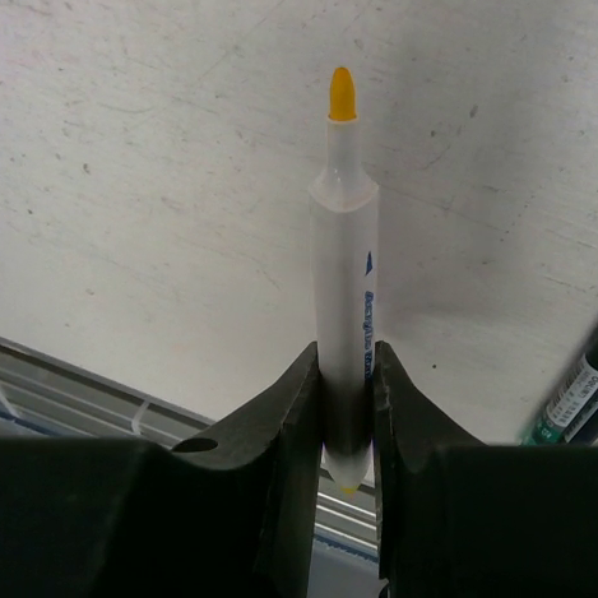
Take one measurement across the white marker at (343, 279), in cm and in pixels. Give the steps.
True span ≈ 1.2 cm
Edge pixels: (314, 279), (375, 279)
Apparent span = 375 − 314 = 61 px
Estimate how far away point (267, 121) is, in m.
0.127
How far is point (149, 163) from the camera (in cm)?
14.8
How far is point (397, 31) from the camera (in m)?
0.104
